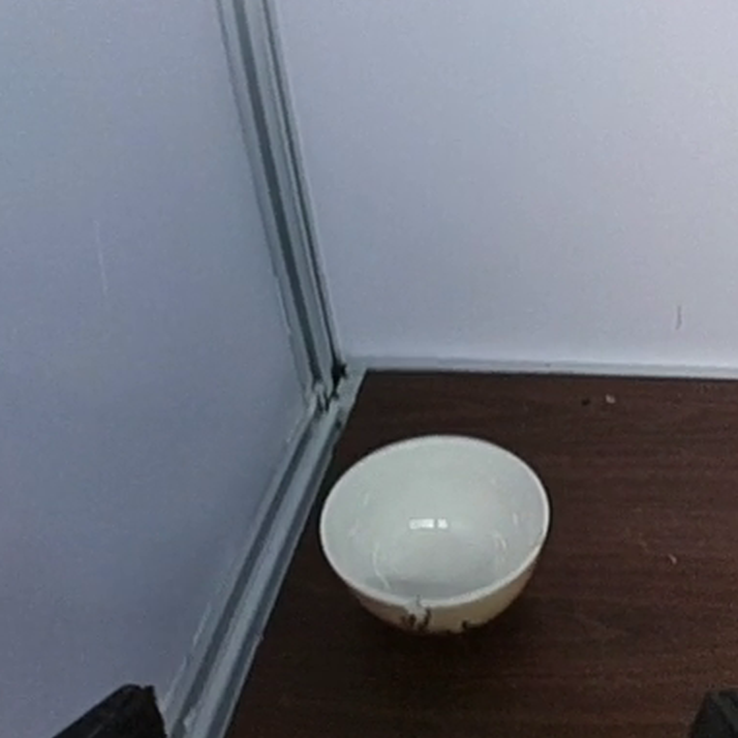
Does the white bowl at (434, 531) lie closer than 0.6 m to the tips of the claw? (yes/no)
Yes.
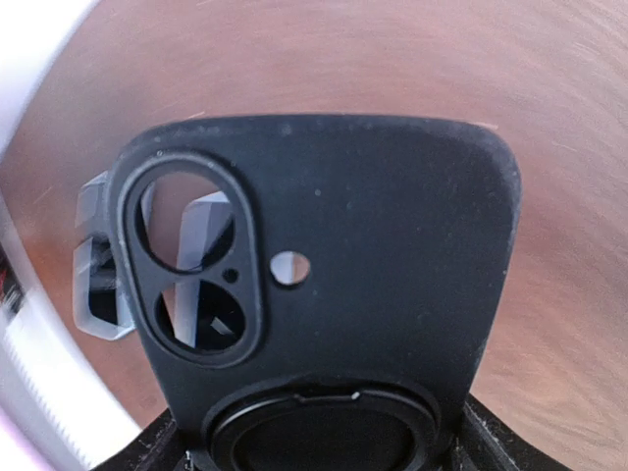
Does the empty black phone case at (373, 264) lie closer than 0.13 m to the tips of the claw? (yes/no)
Yes.
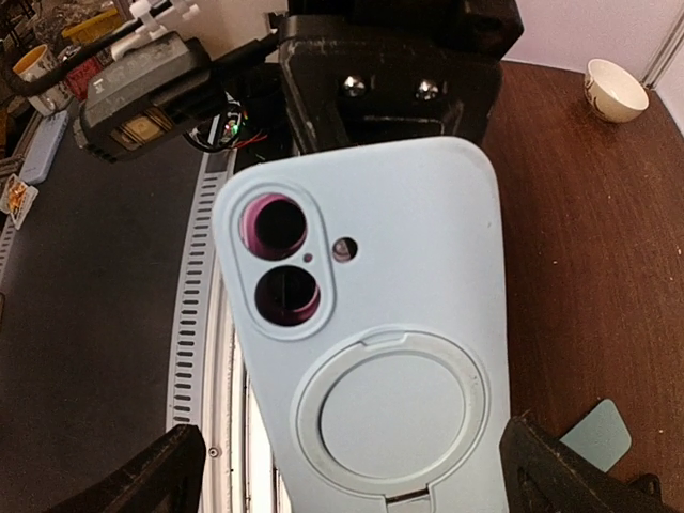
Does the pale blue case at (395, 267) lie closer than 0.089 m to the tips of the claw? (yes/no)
Yes.
